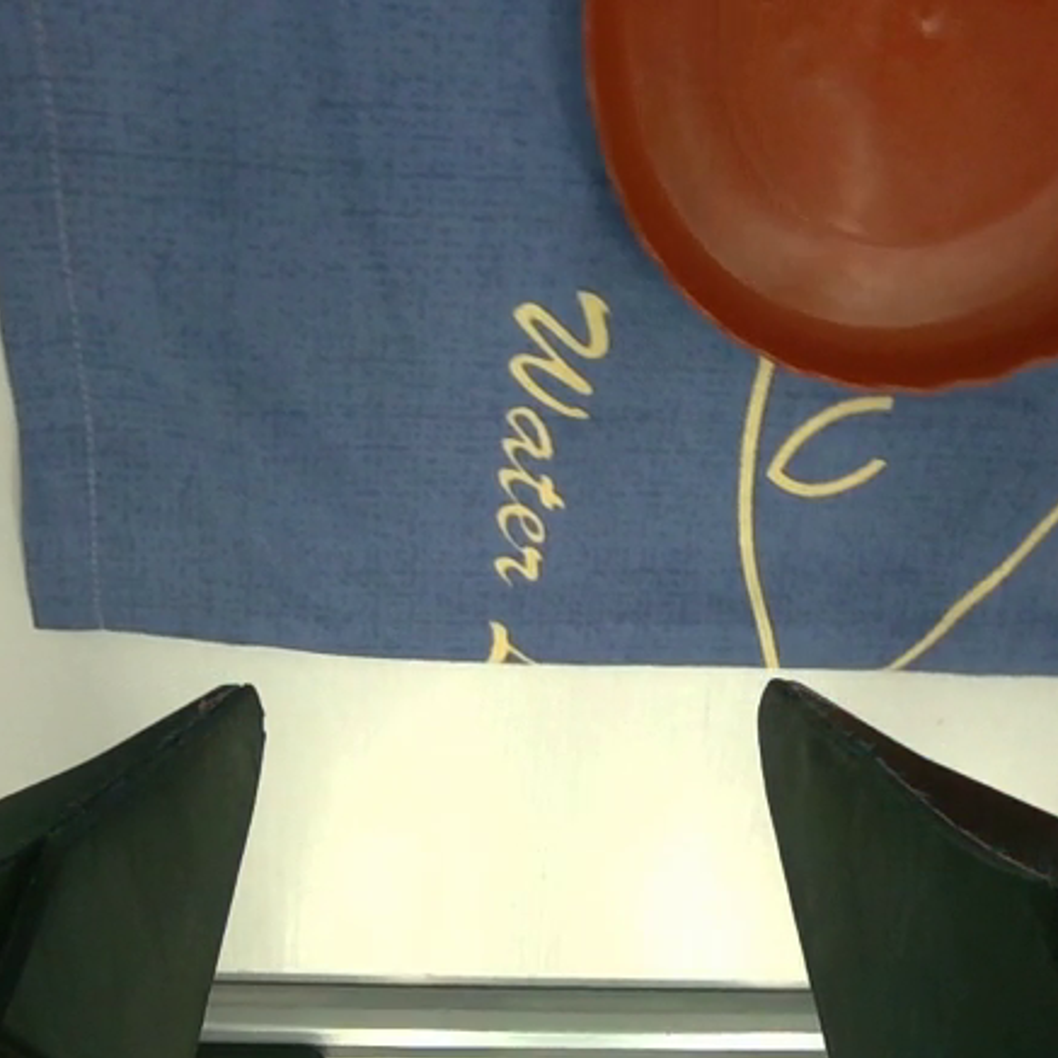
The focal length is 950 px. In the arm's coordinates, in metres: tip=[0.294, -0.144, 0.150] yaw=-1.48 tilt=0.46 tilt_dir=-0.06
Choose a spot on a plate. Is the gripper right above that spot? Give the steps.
Plate: pixel (901, 192)
Spot straight below the gripper: (477, 462)
Gap right in the image: about 0.110 m
Gap up in the image: about 0.070 m
Image right, in the arm's axes = (cos(yaw), sin(yaw)) = (cos(-1.48), sin(-1.48)) = (0.091, -0.996)
Image up, in the arm's axes = (-sin(yaw), cos(yaw)) = (0.996, 0.091)
Move = gap right * image right + gap up * image up = 0.110 * (0.091, -0.996) + 0.070 * (0.996, 0.091) = (0.080, -0.103) m
Target = tip + move = (0.294, -0.144) + (0.080, -0.103) = (0.374, -0.247) m
Length of the move = sqrt(0.080^2 + (-0.103)^2) = 0.130 m
Lined up (within 0.02 m)? 0.130 >= 0.02, so no
